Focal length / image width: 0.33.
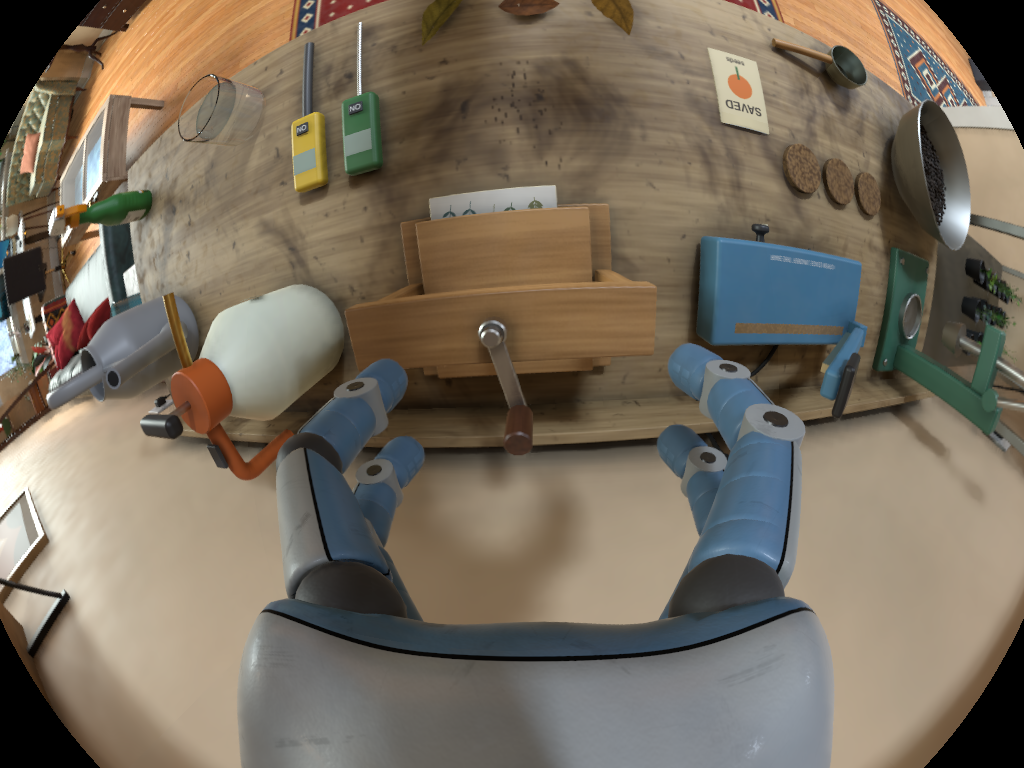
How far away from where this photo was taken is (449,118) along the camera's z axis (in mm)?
285

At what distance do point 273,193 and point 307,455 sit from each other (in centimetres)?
45.3

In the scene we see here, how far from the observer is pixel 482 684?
2.2 cm

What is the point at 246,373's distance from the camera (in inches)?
9.79

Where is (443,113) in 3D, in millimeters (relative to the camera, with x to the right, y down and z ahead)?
(-75, -295, 283)

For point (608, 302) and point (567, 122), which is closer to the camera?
point (608, 302)

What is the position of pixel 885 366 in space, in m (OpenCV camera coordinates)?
(0.663, -0.031, 0.337)

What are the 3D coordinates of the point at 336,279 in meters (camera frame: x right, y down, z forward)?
(-0.218, -0.130, 0.370)

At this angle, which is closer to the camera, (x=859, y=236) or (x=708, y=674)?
(x=708, y=674)

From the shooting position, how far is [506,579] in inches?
9.78

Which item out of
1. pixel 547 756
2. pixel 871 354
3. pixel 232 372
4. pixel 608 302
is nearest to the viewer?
pixel 547 756

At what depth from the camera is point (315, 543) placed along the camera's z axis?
45 mm

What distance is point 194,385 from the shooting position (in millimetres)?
198

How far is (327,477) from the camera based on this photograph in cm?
6.4

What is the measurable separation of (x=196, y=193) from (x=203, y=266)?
0.125 metres

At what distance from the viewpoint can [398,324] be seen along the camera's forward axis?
0.740ft

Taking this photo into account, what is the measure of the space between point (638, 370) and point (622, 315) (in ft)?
0.673

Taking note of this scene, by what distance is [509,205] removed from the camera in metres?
0.306

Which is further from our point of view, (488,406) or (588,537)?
(488,406)

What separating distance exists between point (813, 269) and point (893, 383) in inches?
15.57

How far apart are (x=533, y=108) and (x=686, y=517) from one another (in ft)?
1.466

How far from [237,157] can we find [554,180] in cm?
44.8

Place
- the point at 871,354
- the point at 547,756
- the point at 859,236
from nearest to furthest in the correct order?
the point at 547,756 < the point at 859,236 < the point at 871,354
